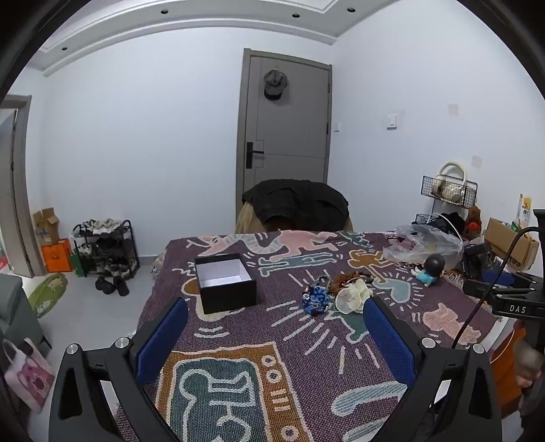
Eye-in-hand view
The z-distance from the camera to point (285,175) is 6.2 ft.
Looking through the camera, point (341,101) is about 5.1 ft away.
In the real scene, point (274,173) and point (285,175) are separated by 0.4 ft, point to point.
